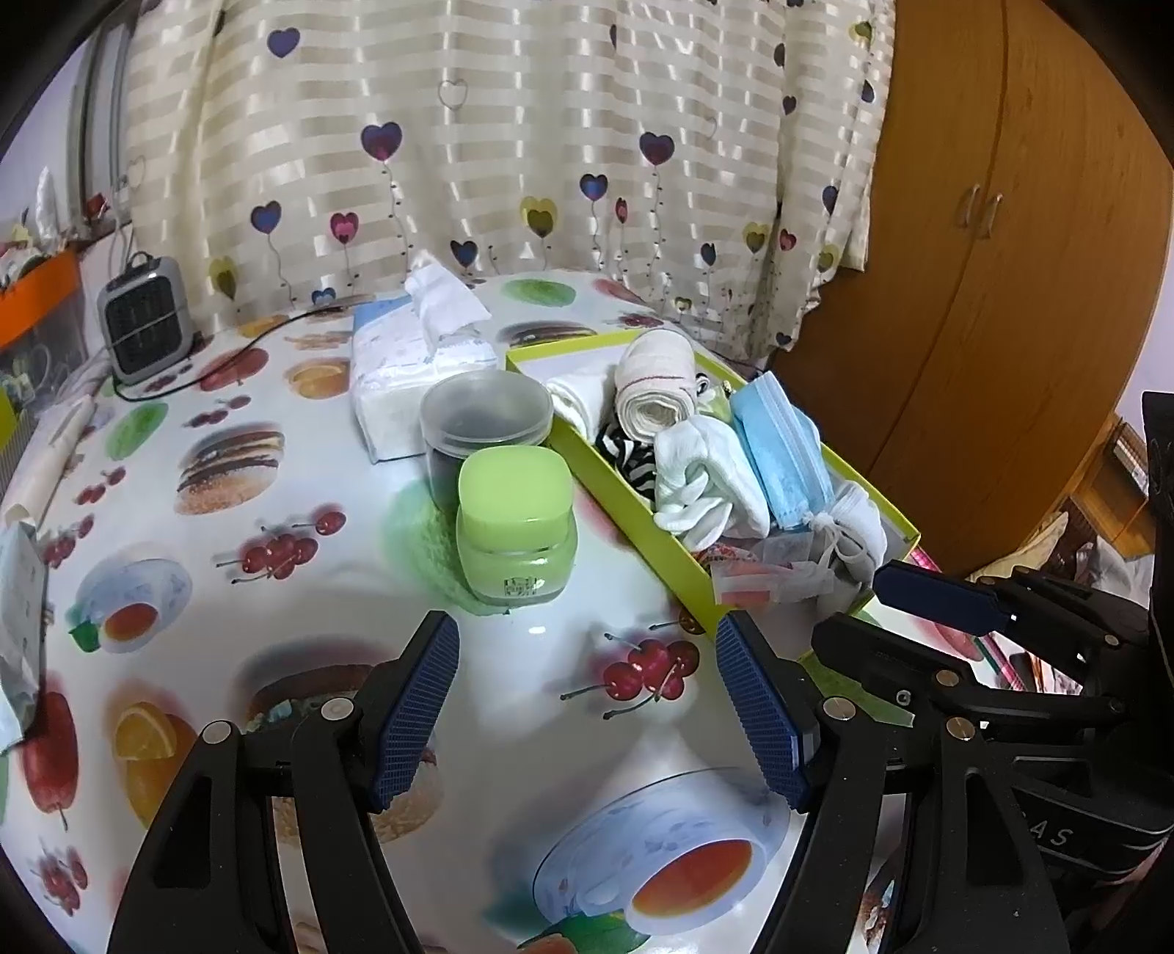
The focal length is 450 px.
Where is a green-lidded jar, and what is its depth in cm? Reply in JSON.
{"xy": [515, 521], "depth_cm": 17.1}
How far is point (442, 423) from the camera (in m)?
0.21
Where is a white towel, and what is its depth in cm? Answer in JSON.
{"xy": [654, 372], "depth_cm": 24.0}
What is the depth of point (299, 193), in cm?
42.1
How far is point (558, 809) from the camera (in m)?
0.15
